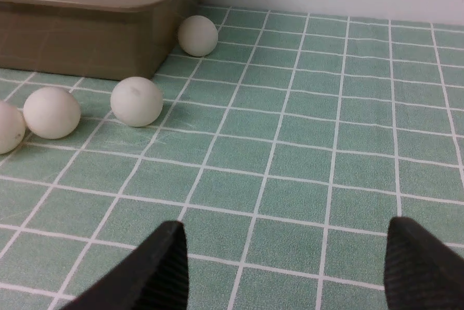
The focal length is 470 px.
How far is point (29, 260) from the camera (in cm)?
27.4
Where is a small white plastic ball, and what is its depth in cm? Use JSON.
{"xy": [52, 113], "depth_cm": 34.4}
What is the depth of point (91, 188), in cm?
32.0
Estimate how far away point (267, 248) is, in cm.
28.4
